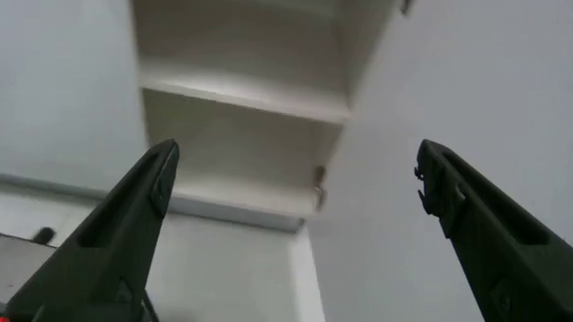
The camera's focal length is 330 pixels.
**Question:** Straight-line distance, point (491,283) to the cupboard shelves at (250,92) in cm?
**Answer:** 52.0

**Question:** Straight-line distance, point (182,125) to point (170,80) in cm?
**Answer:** 31.0

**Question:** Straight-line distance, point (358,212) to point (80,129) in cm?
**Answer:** 52.8

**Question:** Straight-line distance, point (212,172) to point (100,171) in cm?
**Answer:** 24.0

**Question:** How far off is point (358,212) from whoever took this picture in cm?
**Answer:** 50.3

